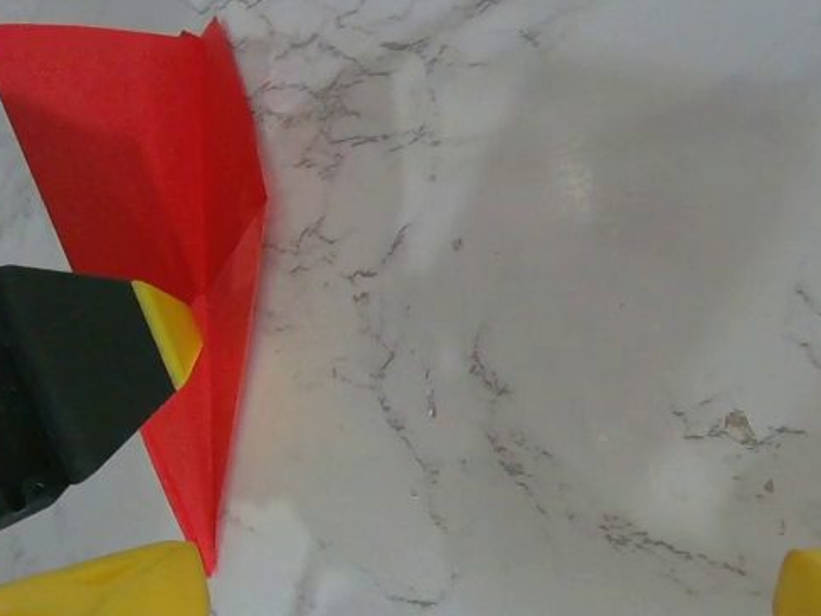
Q1. Looking at this frame, how far are the fingertips from the paper located at [137, 137]? [cm] Answer in a sentence.
A1. That's about 22.0 centimetres.

